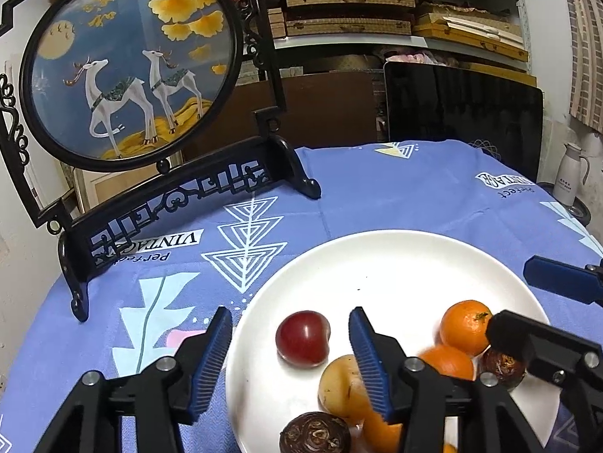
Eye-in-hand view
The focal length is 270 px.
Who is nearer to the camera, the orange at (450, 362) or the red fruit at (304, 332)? The orange
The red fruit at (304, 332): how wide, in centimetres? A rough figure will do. 4 cm
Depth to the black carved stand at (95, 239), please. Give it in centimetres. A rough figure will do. 30 cm
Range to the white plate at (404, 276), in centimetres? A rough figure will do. 23 cm
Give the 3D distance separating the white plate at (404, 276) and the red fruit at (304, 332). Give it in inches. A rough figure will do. 5 in
